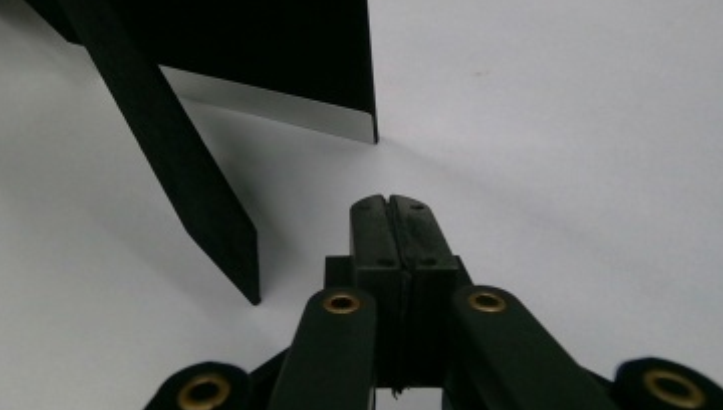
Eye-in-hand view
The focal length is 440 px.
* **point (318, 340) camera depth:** 6.2 cm
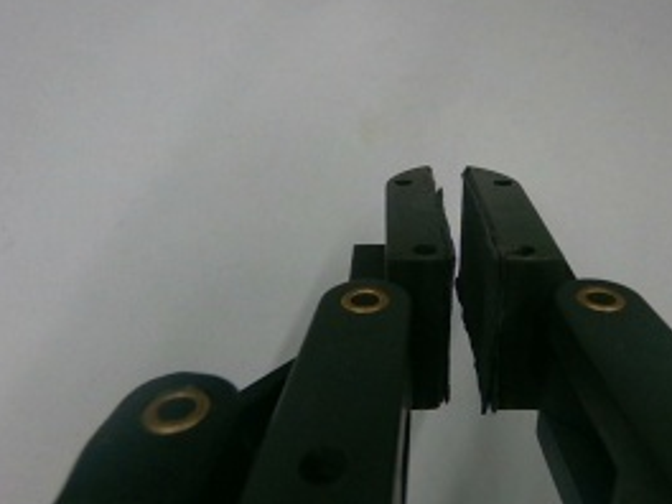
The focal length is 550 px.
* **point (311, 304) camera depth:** 12.8 cm
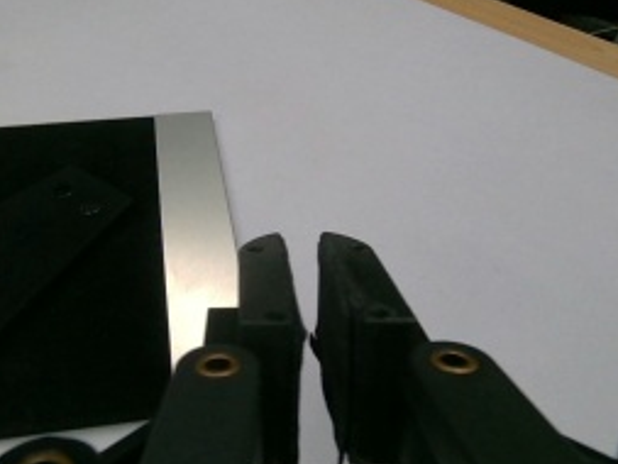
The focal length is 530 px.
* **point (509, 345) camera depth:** 20.0 cm
